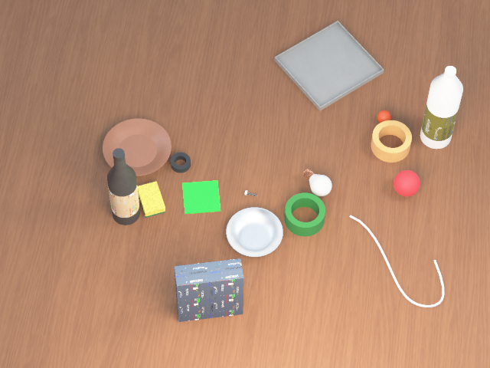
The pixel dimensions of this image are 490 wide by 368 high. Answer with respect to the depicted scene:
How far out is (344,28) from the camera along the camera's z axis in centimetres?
406.5

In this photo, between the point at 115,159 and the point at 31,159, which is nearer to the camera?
the point at 115,159

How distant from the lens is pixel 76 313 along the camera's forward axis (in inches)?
141.22

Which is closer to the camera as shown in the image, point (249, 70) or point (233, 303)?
point (233, 303)

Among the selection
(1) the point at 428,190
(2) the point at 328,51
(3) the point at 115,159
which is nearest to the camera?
(3) the point at 115,159

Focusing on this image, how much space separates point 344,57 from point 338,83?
0.096 meters

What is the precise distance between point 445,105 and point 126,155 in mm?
891

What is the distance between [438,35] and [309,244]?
811 millimetres

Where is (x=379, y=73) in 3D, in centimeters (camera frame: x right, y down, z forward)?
(38.9, -32.0, 398.6)

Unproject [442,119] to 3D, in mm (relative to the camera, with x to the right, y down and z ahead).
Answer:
(536, -176, 3740)

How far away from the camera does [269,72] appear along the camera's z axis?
157.41 inches

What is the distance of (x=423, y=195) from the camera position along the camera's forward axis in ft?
12.416

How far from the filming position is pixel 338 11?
4.118 metres

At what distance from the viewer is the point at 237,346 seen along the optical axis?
3.543m

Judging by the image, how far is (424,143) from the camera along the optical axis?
12.701ft

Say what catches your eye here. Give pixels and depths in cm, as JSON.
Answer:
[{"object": "ball", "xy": [406, 183], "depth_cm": 372.7}, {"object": "sponge", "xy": [151, 199], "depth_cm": 373.7}]

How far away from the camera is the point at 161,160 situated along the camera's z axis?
3817mm

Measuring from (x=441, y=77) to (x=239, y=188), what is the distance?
0.628 meters
